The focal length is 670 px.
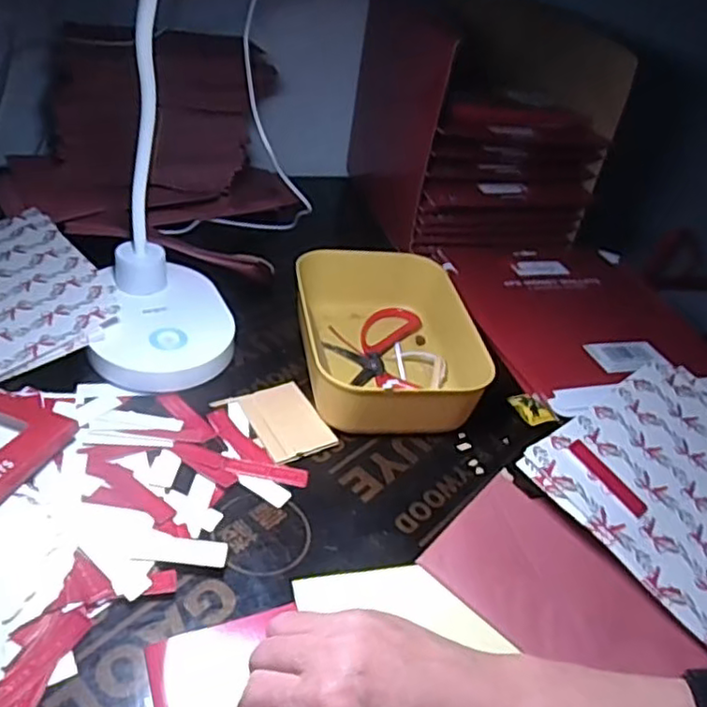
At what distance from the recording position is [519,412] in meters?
0.552

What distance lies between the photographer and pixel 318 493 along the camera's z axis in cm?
45.7

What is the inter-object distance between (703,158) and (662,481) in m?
0.879

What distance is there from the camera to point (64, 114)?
0.652m

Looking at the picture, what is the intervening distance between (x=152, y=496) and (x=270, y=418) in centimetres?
11.2

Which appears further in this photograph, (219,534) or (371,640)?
(219,534)

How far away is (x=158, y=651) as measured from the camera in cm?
35.8

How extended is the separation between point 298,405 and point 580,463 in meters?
0.210

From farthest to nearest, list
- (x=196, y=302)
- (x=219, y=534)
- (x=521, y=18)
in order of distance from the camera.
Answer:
(x=521, y=18) > (x=196, y=302) > (x=219, y=534)

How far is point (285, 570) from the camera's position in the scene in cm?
40.9

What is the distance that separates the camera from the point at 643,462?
462mm

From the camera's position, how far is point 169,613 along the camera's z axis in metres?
0.375

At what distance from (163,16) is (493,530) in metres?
0.655

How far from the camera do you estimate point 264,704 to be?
0.286m

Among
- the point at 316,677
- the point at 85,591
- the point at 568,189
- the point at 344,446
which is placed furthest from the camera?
the point at 568,189

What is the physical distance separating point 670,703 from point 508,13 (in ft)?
2.670

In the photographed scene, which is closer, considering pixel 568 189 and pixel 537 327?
pixel 537 327

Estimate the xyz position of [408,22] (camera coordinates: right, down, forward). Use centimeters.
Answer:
(5.6, -33.6, 67.6)

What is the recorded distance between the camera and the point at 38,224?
0.606m

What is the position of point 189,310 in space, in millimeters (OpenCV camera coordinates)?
(-137, -36, 554)

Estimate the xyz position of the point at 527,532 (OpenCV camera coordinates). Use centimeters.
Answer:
(11.5, 11.9, 44.5)

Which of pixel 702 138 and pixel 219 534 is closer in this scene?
pixel 219 534

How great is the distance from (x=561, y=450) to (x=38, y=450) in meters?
0.346
